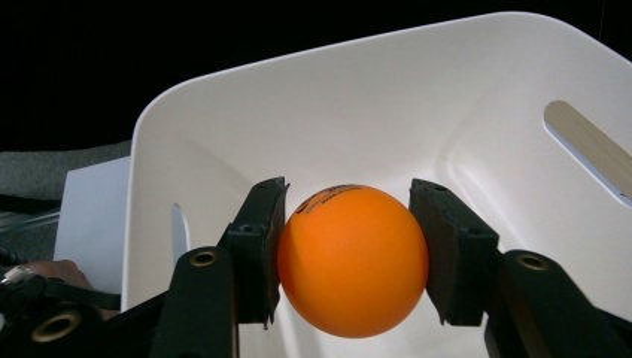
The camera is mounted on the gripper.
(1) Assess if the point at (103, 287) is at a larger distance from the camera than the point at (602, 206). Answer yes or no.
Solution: yes
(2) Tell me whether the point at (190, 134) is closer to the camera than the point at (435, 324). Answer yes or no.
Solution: yes
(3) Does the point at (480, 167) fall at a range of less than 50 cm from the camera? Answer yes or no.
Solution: yes
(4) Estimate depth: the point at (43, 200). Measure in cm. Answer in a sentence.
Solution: The point at (43, 200) lies at roughly 107.9 cm from the camera.
